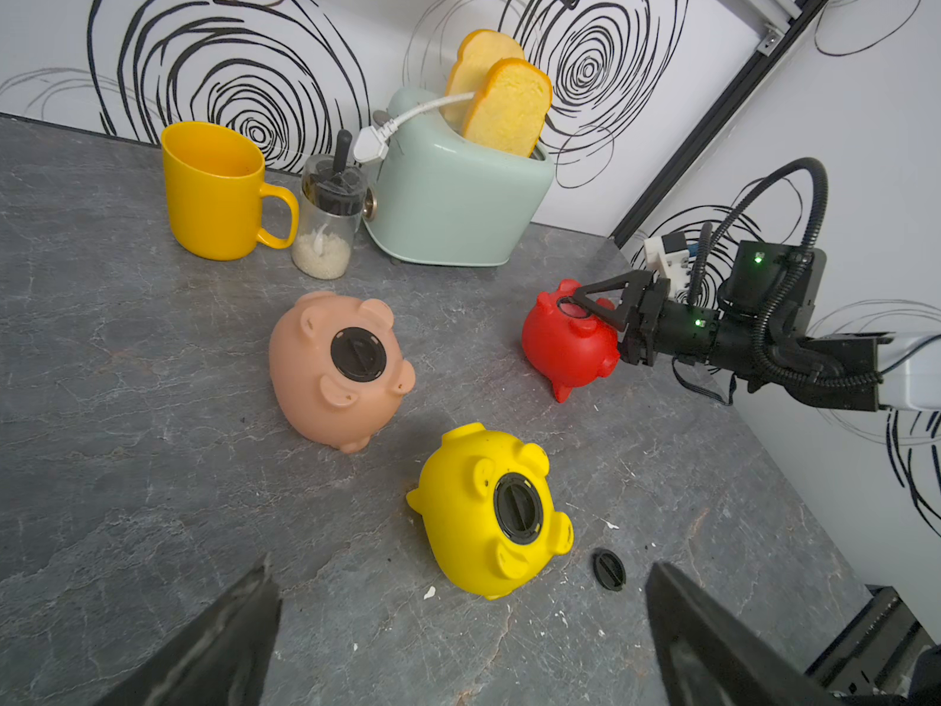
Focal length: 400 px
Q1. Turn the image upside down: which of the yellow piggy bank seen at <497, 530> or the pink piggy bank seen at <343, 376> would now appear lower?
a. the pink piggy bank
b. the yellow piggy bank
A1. a. the pink piggy bank

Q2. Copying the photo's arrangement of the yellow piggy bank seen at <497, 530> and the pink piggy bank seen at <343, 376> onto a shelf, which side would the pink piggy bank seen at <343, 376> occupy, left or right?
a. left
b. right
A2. a. left

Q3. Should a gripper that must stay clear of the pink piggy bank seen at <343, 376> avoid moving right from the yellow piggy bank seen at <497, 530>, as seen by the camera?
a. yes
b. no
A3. b. no

